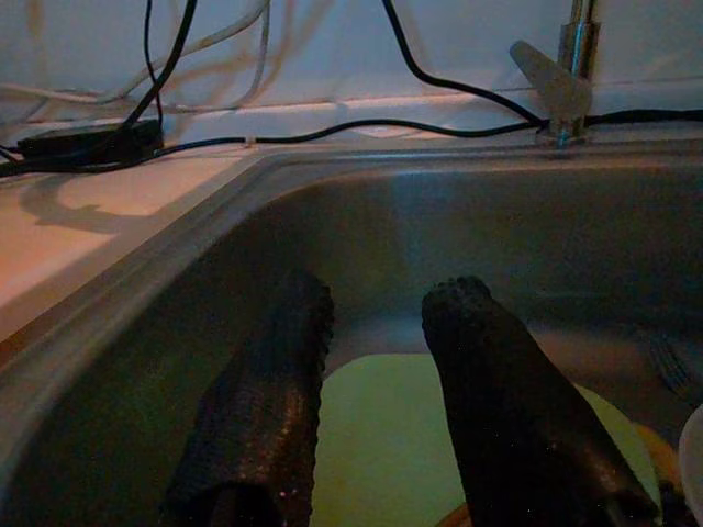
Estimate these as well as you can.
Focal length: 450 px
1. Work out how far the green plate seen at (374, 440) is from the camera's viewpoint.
0.314 meters
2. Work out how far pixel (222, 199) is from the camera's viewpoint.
0.323 meters
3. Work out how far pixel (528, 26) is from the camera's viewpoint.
0.375 meters
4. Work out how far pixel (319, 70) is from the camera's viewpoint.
0.433 meters
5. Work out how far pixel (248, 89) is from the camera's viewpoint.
0.454 meters
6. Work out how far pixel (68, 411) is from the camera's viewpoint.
0.157 meters
